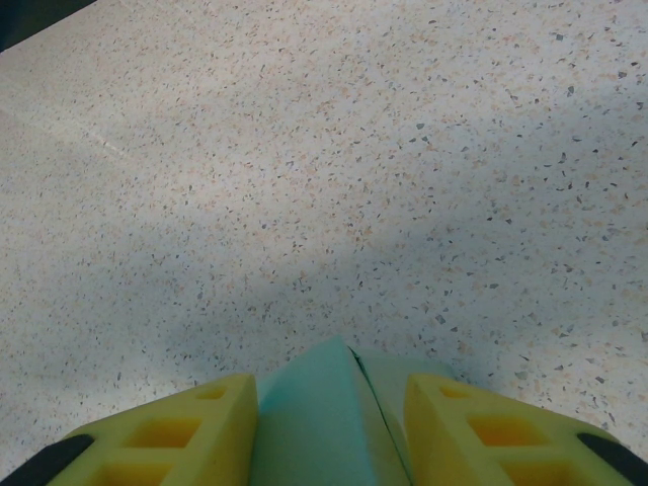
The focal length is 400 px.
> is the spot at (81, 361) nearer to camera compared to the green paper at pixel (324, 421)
no
